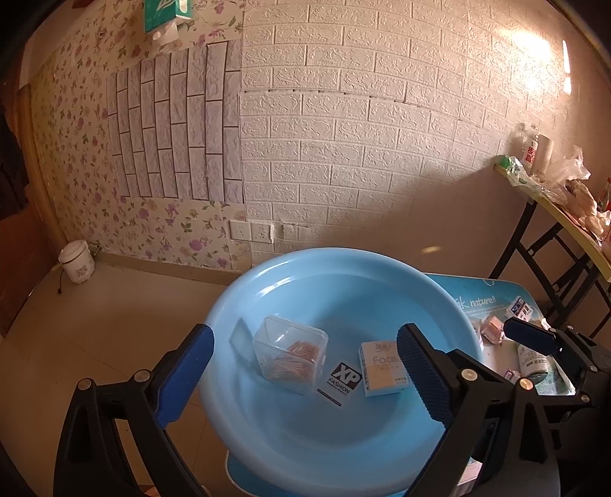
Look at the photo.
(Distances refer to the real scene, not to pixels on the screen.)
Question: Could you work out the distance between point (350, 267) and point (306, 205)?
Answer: 0.57 m.

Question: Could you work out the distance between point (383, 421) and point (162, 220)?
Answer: 1.08 m.

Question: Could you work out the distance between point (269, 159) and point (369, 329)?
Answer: 0.63 m.

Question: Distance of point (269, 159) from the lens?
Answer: 0.71 m.

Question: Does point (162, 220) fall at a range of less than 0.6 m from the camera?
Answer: Nope.

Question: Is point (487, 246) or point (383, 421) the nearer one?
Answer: Point (383, 421).

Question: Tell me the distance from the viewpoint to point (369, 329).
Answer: 0.29 m.

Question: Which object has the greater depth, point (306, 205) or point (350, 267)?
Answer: Point (306, 205).

